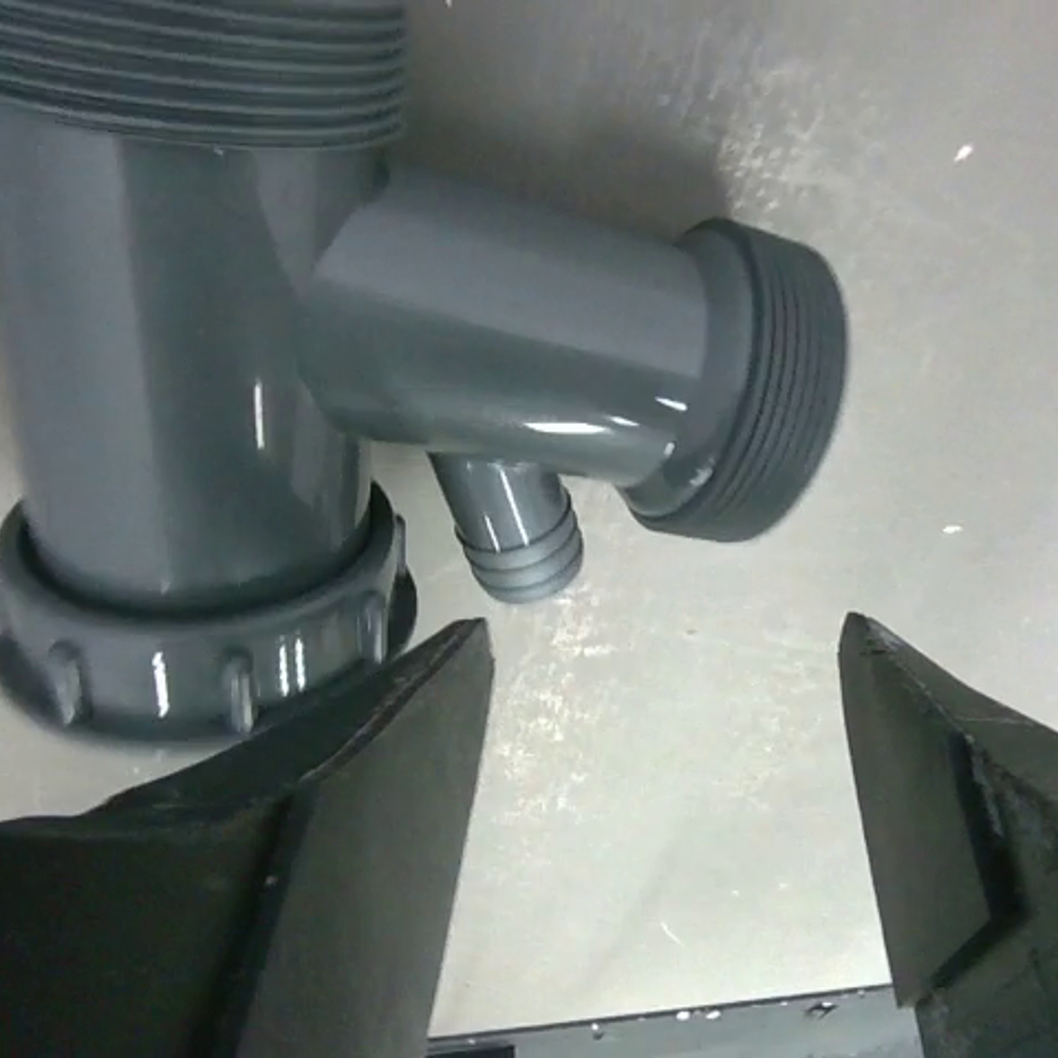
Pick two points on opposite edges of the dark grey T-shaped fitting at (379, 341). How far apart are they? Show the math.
True size: about 12.1 cm
Endpoints: (10, 373), (840, 303)
Size in pixels = sqrt((840 - 10)^2 + (373 - 303)^2) = 833 px
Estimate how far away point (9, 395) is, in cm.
11.4
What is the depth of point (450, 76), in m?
0.144
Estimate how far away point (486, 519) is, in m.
0.150
